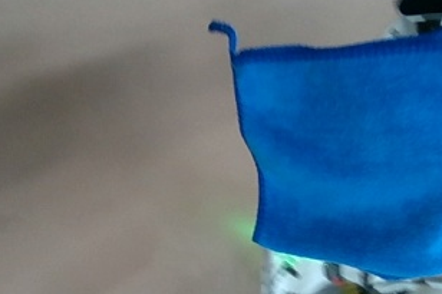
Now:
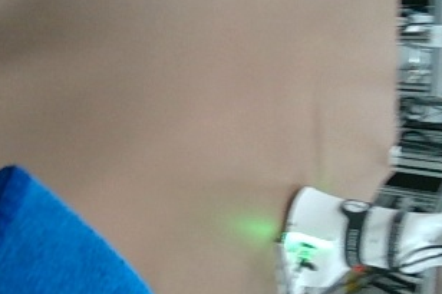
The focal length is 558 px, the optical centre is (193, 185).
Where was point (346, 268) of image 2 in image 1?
[326, 280]
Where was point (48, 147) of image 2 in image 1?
[80, 120]
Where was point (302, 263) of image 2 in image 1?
[286, 268]
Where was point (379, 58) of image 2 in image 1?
hidden
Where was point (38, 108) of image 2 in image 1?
[77, 87]
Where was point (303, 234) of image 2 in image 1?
hidden
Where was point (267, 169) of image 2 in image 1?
hidden
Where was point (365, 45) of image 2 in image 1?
hidden
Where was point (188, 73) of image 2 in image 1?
[209, 82]
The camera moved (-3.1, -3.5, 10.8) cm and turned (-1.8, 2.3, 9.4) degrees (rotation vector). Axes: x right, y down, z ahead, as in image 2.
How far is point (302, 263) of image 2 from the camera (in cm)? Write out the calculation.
Match in image 1: (286, 268)
Lens distortion: small
Corrected for the turn = (286, 268) rotated by (1.8, -2.3, -9.4) degrees = (274, 235)
Parallax in x = 274 - 302 = -28 px
Pixels from centre = 274 - 193 = 81 px
Depth = (focal length * move right - pixels from centre * move ahead) / parallax = (558 * (-3.1) - 81 * 10.8) / (-28) = (-1729.8 - 874.8) / (-28) = -2604.6 / (-28) = 93.0 cm
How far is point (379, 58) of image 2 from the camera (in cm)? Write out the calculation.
Match in image 1: hidden, so can't triangulate
Depth by eye ≈ 136.1 cm
